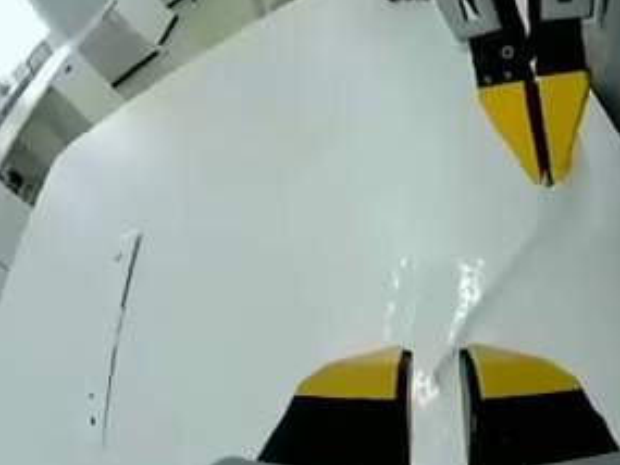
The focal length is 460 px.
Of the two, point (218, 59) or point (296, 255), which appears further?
point (218, 59)

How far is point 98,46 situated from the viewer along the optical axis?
3.72 metres

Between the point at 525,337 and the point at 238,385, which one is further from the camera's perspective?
the point at 238,385

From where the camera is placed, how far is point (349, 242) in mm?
404

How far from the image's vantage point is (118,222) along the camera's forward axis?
2.317 feet

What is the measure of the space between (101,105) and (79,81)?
9.82 inches

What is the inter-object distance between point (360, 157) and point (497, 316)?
0.22 m

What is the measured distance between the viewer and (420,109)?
1.429ft

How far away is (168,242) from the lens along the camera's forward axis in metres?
0.58

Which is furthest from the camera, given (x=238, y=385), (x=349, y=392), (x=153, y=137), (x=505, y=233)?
(x=153, y=137)

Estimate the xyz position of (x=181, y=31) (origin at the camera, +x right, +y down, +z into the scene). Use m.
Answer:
(-1.299, -1.794, 3.959)

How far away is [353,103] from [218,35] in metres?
3.11

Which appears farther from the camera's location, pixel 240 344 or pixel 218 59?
pixel 218 59

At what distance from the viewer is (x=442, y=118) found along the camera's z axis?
411 millimetres

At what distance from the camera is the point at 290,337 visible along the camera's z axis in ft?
1.28

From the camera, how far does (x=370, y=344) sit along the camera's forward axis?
34.2 centimetres

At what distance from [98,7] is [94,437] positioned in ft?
13.74

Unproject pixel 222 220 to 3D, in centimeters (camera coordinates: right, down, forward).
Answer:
(-10.2, -1.1, 53.3)

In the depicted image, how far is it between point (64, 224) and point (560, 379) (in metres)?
0.98

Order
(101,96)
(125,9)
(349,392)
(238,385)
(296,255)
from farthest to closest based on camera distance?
(125,9), (101,96), (296,255), (238,385), (349,392)

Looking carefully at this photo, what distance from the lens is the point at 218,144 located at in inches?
25.14

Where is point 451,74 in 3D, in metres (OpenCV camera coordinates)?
(0.143, -0.161, 0.435)

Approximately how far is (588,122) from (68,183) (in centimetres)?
106.3
